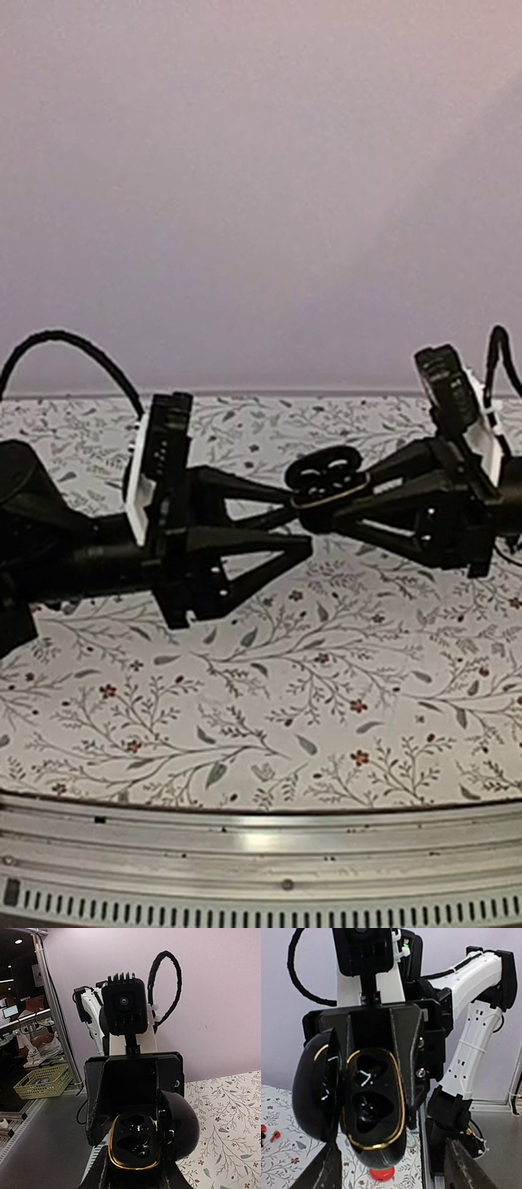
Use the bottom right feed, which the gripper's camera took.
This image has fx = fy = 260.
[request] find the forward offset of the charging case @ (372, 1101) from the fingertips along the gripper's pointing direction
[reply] Something like 0.011 m.
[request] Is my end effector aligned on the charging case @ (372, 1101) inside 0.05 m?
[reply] yes
